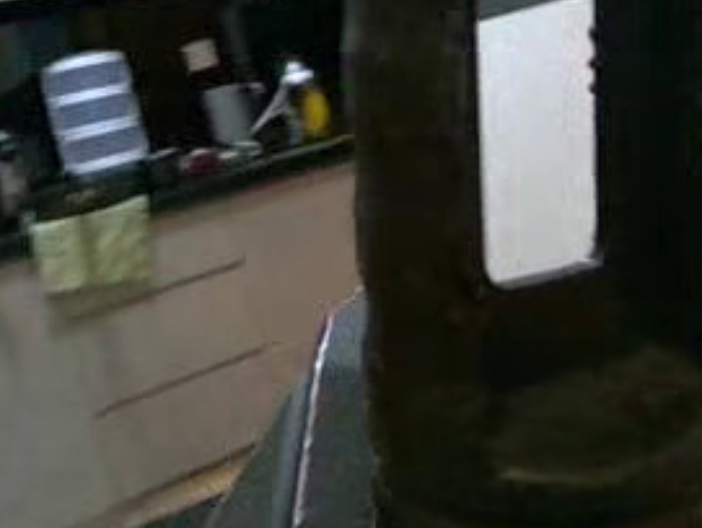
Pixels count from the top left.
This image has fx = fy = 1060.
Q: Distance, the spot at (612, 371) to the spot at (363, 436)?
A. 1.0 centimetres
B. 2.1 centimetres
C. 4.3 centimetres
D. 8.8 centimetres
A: B
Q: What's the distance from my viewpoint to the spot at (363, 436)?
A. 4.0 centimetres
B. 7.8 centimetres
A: B
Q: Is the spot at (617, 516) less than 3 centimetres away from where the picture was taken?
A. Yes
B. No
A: B
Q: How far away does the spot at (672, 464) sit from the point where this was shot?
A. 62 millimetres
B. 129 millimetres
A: A
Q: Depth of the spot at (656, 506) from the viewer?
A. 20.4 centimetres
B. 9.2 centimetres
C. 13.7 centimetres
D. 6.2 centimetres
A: D
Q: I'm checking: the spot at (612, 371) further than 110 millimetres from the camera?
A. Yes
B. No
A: B
